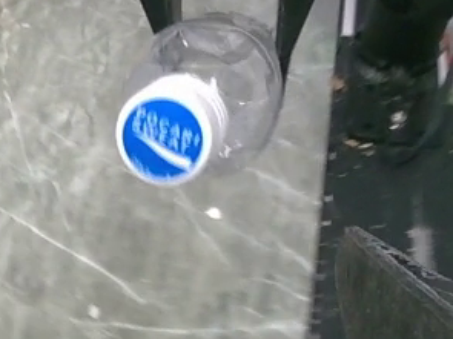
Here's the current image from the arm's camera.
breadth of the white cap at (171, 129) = 0.04 m
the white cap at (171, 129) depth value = 0.18 m
